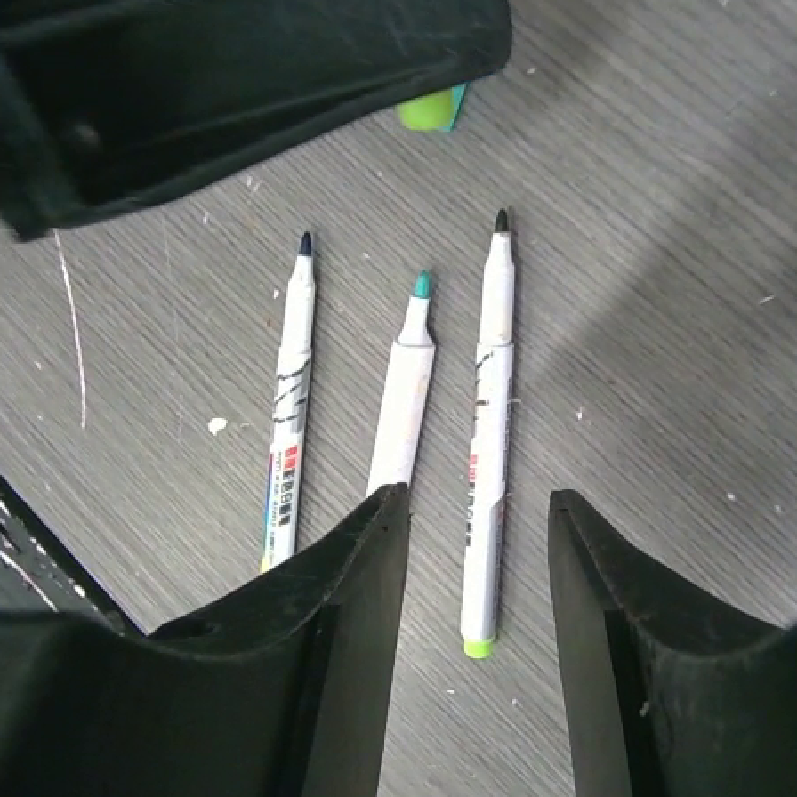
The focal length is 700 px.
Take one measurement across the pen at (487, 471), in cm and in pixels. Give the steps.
Real span ≈ 13.4 cm
Edges: (475, 657), (504, 210)
Span in pixels = √((504 − 475)² + (657 − 210)²) = 448 px
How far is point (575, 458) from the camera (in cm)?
19.5
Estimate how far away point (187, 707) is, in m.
0.048
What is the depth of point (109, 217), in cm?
9.6
